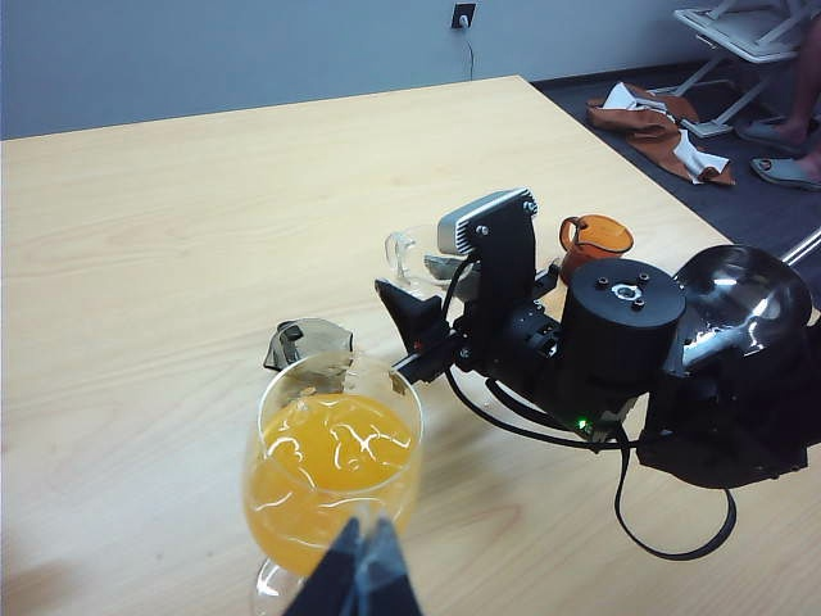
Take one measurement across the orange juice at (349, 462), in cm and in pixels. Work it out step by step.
Physical span ≈ 7.8 cm
Opposite edges: (246, 515), (411, 431)
Apparent span = sqrt((411 - 246)^2 + (515 - 431)^2) = 185 px
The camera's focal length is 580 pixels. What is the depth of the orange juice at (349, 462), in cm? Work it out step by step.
Depth = focal length * physical span / apparent span = 580 * 7.8 / 185 = 24.5 cm
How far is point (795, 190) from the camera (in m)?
2.588
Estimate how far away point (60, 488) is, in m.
0.384
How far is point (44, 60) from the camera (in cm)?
154.3
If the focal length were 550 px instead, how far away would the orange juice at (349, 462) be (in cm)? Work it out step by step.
Depth = focal length * physical span / apparent span = 550 * 7.8 / 185 = 23.2 cm
